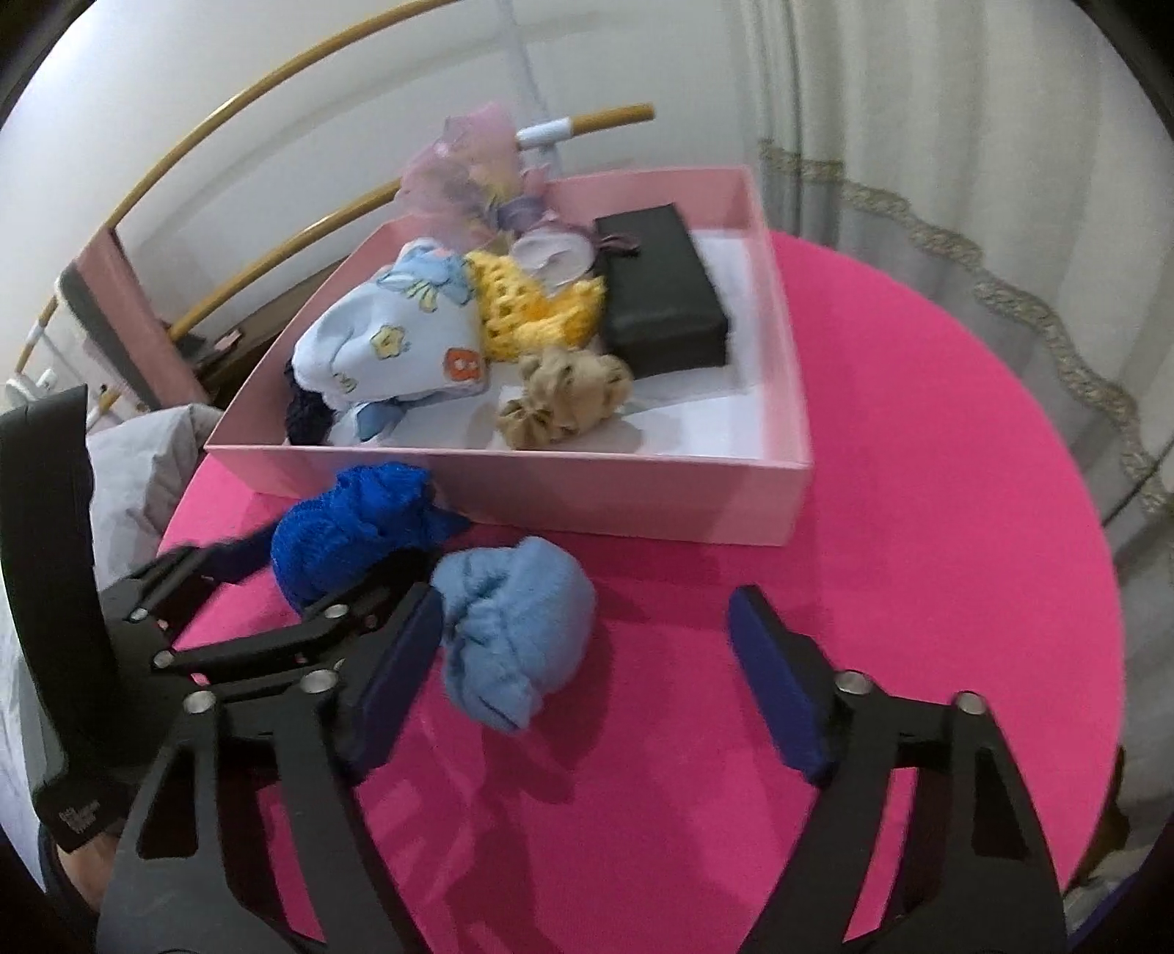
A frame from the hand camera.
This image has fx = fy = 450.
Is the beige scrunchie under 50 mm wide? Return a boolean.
true
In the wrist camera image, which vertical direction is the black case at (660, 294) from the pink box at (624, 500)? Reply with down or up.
up
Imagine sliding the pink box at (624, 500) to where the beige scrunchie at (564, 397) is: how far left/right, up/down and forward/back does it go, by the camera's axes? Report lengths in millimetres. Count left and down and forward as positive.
19, -36, 30
